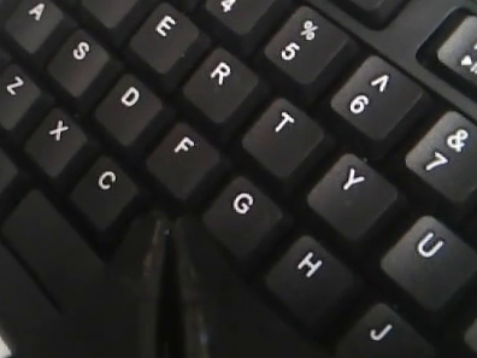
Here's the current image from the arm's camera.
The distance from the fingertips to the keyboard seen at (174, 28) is 0.063 meters.
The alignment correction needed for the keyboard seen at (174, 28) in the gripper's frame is 0.002 meters right and 0.045 meters up.
